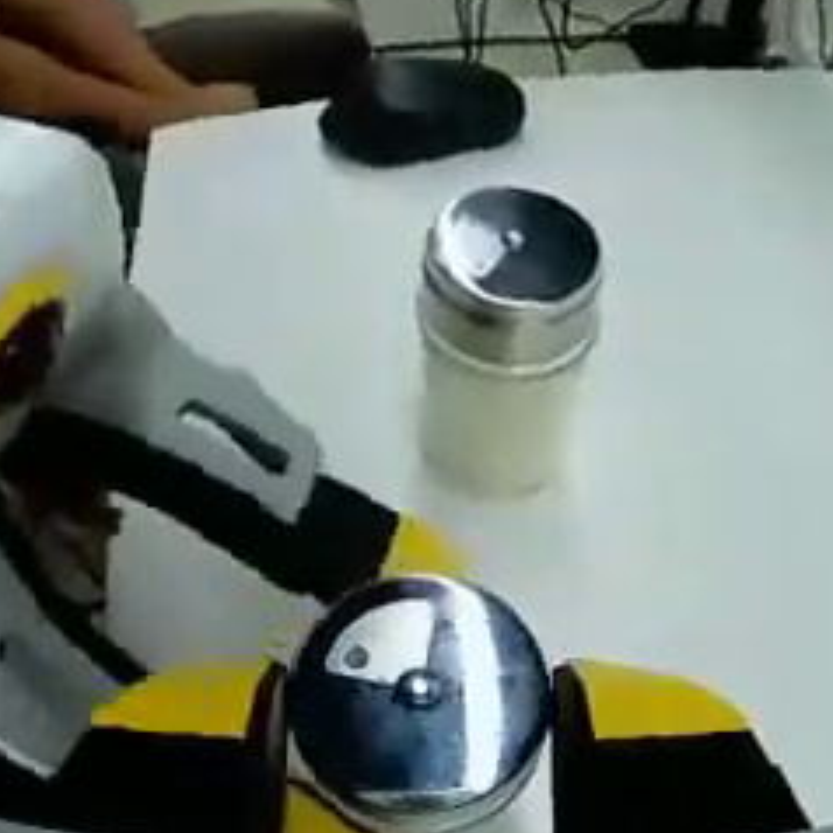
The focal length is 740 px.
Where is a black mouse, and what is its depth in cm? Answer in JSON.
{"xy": [414, 110], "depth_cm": 34.4}
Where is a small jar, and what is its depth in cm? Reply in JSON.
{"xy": [509, 267], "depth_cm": 17.2}
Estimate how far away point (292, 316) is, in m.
0.28
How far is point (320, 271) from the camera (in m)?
0.30
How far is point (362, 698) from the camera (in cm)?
11.3
